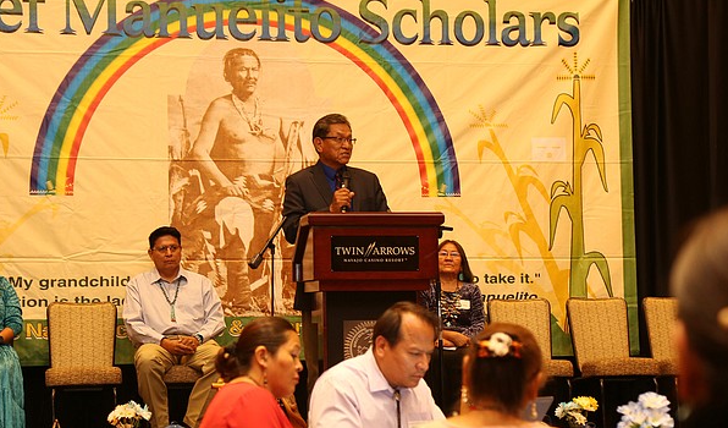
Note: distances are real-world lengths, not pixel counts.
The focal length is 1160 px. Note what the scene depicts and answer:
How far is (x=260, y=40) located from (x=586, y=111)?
236 cm

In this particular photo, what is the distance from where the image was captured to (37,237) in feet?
25.1

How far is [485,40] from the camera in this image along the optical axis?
825 centimetres

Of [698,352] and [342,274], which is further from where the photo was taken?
[342,274]

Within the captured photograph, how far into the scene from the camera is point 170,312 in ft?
24.3

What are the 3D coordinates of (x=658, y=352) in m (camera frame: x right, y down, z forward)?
(1.99, 0.94, 7.85)

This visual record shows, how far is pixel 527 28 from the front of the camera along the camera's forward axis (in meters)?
8.30

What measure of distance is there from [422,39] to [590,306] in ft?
7.21

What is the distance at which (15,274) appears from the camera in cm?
760

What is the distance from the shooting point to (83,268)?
7.71 m

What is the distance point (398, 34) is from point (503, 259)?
1745 millimetres

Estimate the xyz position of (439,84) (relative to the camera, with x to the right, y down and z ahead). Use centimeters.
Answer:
(53, -91, 823)

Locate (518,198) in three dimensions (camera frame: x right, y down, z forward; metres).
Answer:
(1.09, -0.11, 8.18)

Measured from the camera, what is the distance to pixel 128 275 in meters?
7.76

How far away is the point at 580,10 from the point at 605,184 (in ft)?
4.13

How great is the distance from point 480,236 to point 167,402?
95.7 inches

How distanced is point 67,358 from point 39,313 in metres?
0.43

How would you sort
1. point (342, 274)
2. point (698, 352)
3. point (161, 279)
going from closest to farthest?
point (698, 352) < point (342, 274) < point (161, 279)

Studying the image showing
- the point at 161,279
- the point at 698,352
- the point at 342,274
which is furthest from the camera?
the point at 161,279

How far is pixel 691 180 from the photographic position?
8406 millimetres

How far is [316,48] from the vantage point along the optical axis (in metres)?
8.08

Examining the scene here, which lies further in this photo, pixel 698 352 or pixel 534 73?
pixel 534 73

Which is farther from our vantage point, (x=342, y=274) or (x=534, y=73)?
(x=534, y=73)
